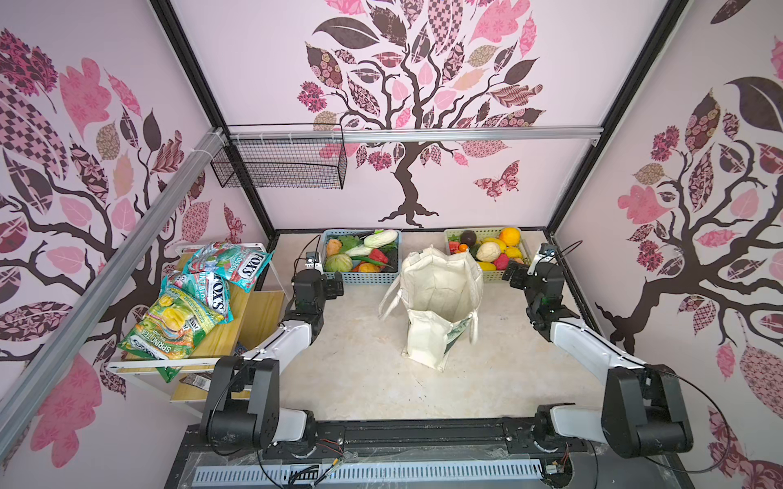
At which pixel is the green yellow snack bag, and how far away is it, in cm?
(178, 318), 55.0 cm
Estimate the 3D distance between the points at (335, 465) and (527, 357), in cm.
61.0
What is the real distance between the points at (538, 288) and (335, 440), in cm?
62.5
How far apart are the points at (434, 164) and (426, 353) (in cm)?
64.3
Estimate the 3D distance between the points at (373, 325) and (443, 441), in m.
0.380
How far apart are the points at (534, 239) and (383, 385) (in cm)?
82.5
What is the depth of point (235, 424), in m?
0.426
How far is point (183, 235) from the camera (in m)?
0.771
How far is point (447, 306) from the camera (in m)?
1.005
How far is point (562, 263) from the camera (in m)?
1.192
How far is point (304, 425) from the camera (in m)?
0.649
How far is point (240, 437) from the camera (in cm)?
42.3
